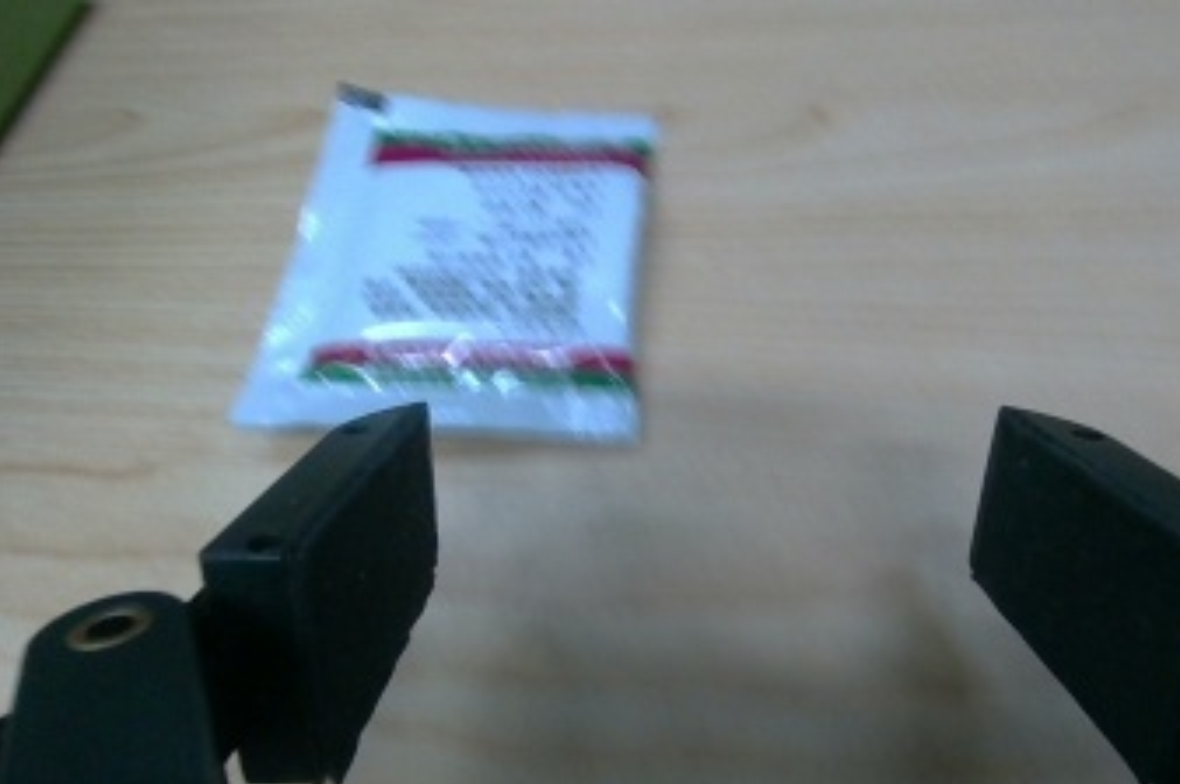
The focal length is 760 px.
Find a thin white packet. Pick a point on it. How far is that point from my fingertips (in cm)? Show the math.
Where the fingertips would meet: pixel (689, 463), depth ≈ 11.2 cm
Thin white packet: pixel (456, 299), depth ≈ 13.9 cm
Ahead = object depth − fingertip depth = 13.9 − 11.2 = 2.7 cm
Right of the fingertips ≈ -4.0 cm
Down from the fingertips ≈ -2.8 cm
Distance = √(ahead² + right² + down²) = √(2.7² + (-4.0)² + (-2.8)²) = 5.6 cm
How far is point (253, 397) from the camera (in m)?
0.136
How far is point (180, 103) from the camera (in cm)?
18.9
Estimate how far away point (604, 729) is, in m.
0.108
